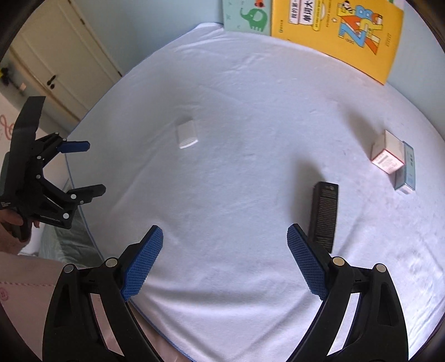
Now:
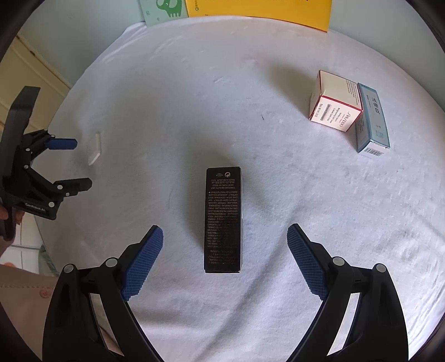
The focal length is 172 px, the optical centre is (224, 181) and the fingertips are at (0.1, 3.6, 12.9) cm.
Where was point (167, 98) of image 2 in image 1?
[271, 112]
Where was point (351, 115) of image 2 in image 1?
[397, 165]
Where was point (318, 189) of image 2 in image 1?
[371, 209]
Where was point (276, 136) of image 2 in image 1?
[351, 168]
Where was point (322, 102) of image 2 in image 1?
[384, 153]
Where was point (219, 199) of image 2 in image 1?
[326, 203]
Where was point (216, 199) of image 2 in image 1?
[325, 202]
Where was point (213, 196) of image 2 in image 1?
[323, 200]
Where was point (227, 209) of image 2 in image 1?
[330, 210]
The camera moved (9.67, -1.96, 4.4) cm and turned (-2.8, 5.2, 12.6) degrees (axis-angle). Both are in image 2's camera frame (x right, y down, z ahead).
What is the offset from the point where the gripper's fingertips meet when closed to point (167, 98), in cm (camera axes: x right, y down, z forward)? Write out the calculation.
Same point in image 1: (271, 112)
Lens distortion: too large to triangulate
Estimated depth: about 19.2 cm
Right of the camera: about -7.2 cm
Down from the camera: about -10.6 cm
From the fingertips = (right, down, depth) - fingertips = (-7.2, -10.6, 19.2) - (0.1, 3.6, 12.9) = (-7.3, -14.2, 6.3) cm
Would the fingertips close on that exact spot? no
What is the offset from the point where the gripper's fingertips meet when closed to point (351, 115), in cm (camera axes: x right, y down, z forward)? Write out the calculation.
Same point in image 1: (397, 165)
Lens distortion: too large to triangulate
Estimated depth: about 11.4 cm
Right of the camera: about 11.5 cm
Down from the camera: about -6.0 cm
From the fingertips = (right, down, depth) - fingertips = (11.5, -6.0, 11.4) - (0.1, 3.6, 12.9) = (11.4, -9.6, -1.5) cm
Would the fingertips close on that exact spot? no
